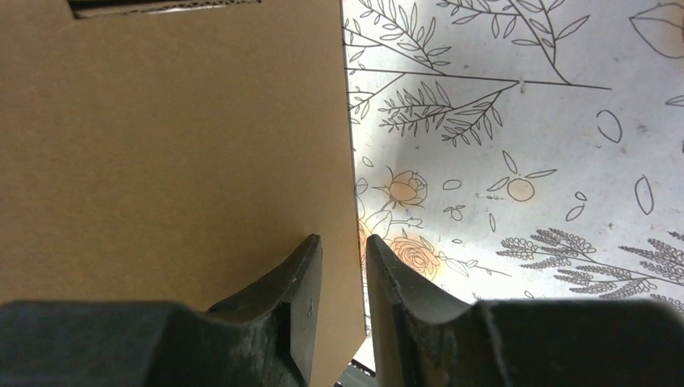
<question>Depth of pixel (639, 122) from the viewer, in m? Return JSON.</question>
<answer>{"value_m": 0.099}</answer>
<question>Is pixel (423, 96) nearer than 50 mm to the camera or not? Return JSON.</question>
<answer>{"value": false}</answer>
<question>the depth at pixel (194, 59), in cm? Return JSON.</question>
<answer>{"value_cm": 9.7}</answer>
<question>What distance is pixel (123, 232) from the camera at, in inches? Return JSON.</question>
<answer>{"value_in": 3.6}</answer>
